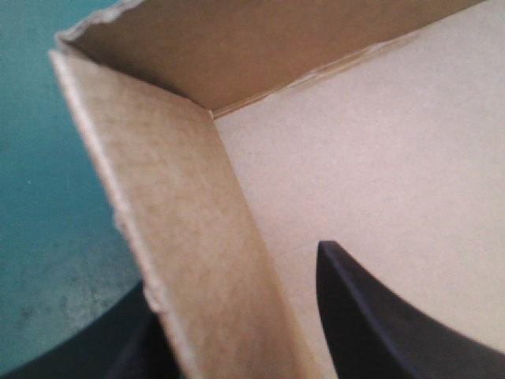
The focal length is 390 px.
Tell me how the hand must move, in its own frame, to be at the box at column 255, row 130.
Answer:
Right by 0.2 centimetres, up by 2.6 centimetres, forward by 7.3 centimetres.
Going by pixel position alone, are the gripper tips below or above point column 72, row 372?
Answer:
Above.
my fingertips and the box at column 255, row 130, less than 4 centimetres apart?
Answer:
Nope.
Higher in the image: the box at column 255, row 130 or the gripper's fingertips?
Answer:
The box at column 255, row 130.
